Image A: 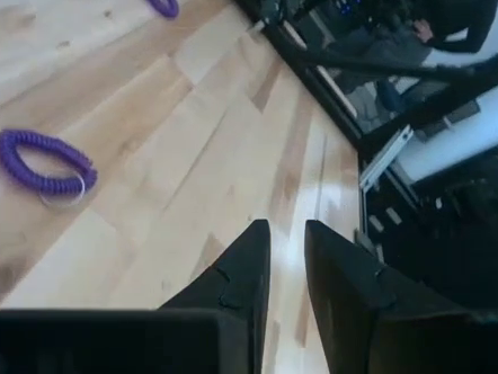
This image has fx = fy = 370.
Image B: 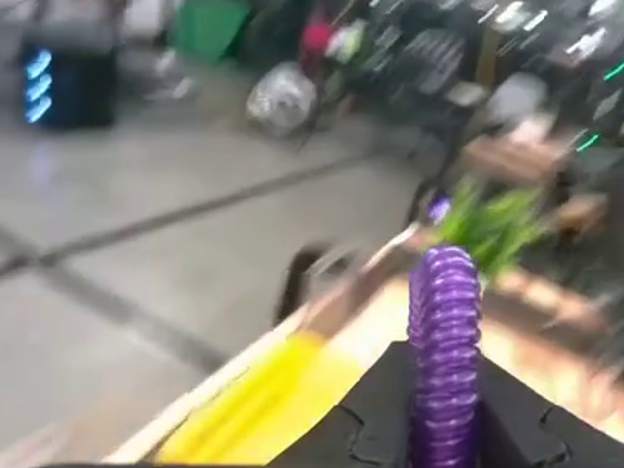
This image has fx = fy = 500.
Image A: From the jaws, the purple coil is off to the left as seen in the photo.
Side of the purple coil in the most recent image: right.
